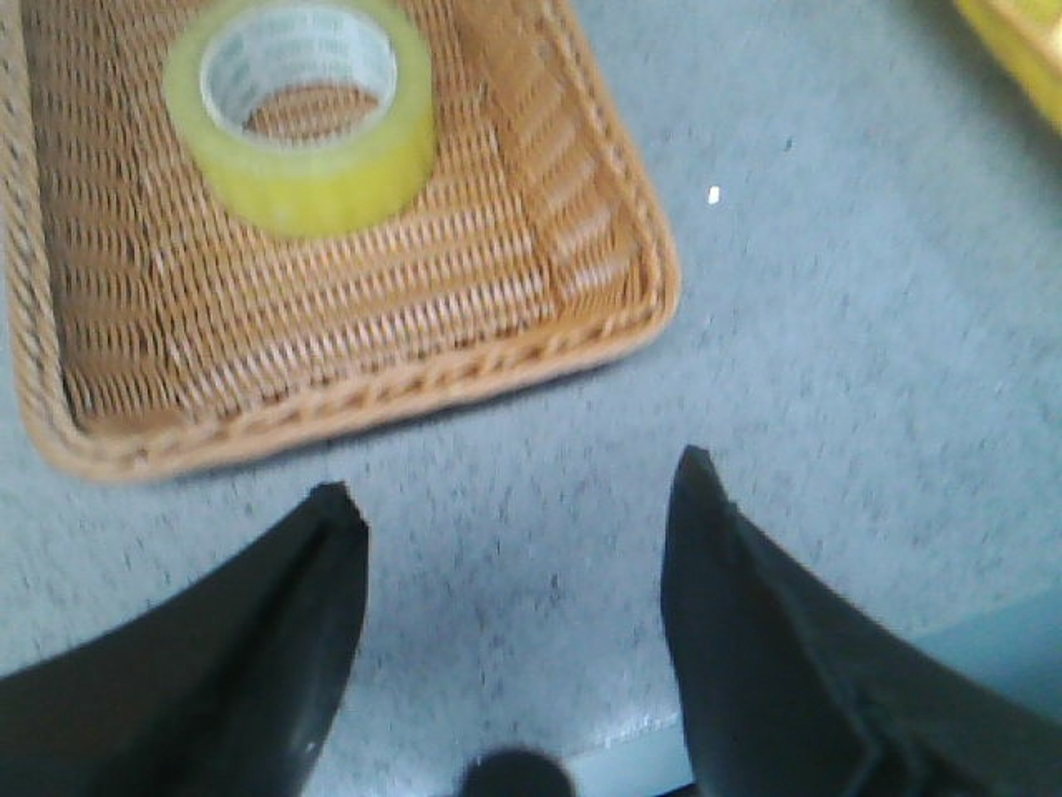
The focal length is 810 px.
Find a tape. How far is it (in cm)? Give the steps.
Location: (249, 50)
Endpoints: (171, 118), (433, 118)
Apparent size = 433 - 171 = 262 px
Physical size ≈ 10.5 cm
Depth = focal length · physical size / apparent size = 810 · 10.5 / 262 = 32.5 cm
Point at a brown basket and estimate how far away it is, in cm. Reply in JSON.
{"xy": [186, 341], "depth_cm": 34.7}
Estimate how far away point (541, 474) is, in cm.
34.8
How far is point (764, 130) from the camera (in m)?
0.428
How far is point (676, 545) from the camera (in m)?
0.117
